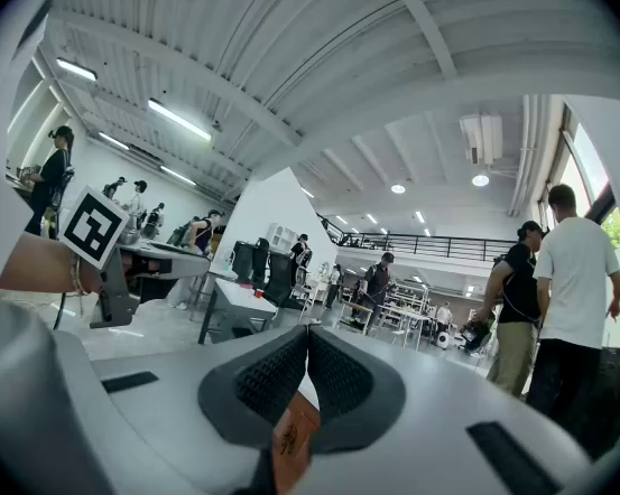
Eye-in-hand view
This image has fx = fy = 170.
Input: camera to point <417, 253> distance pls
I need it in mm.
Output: 5840 mm
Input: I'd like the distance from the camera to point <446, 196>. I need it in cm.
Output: 533.3 cm
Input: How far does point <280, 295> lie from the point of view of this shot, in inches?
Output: 77.0 in
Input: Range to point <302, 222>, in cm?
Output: 505.9 cm
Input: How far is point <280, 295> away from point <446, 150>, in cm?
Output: 638.3 cm
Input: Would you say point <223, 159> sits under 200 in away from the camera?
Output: Yes
